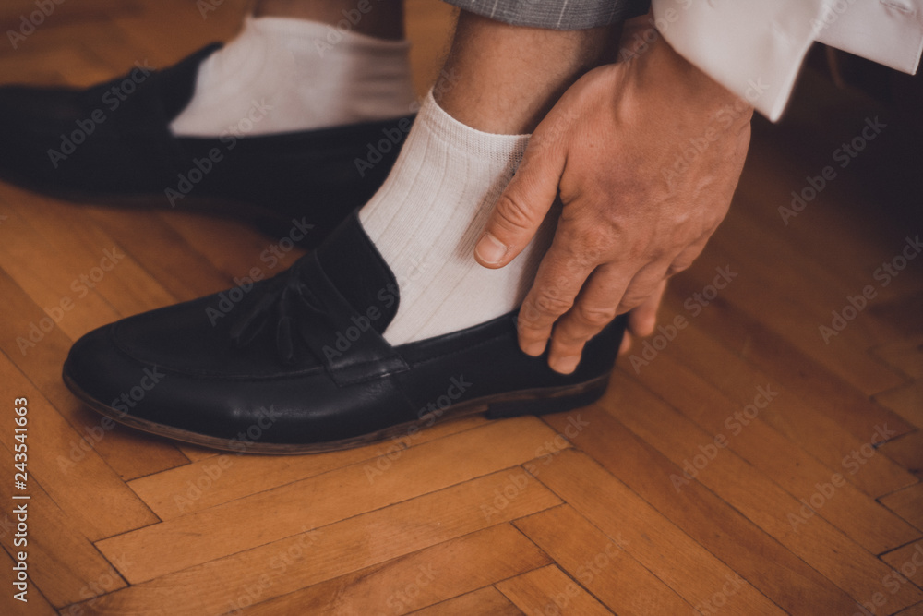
How far off is the black leather loafer @ (313,363) from the white ribbed sock @ (448,227)?
Options: 150 mm | 235 mm | 95 mm

95 mm

How far do you reckon the shoe sole @ (454,411) is from point (462,148)?
Options: 568 mm | 147 mm | 75 mm | 289 mm

147 mm

depth of the shoe sole @ (454,411)
Options: 187 mm | 342 mm | 1150 mm | 627 mm

627 mm

How much is the distance from point (363,292) to the wooden floor plank @ (333,506)?
Options: 220 mm | 106 mm

106 mm

If I'm looking through this camera, how far away is point (290,393)?
Options: 584 mm | 294 mm

584 mm

Range to the wooden floor plank @ (333,506)?
Options: 386 mm | 864 mm | 258 mm | 578 mm

578 mm

depth from camera for the white ribbed sock @ (448,227)
Options: 1114 mm | 580 mm | 302 mm

580 mm

Measure the straight-line distance from point (290,393) to point (545,92).
Options: 40 mm | 192 mm | 87 mm | 421 mm

192 mm

